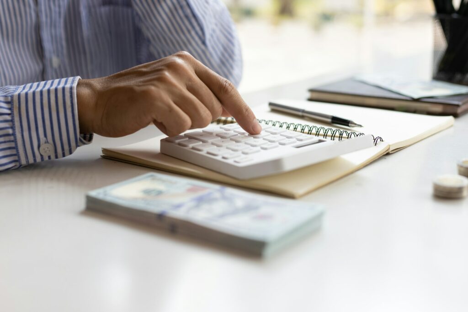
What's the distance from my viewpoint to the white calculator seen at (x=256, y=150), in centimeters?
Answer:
61
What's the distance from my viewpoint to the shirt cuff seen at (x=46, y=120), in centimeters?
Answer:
67
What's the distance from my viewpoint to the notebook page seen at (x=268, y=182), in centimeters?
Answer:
58
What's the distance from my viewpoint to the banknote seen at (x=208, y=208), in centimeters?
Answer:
51
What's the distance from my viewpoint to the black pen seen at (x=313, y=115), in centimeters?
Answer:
79
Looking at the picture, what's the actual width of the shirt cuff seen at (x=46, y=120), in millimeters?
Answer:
73
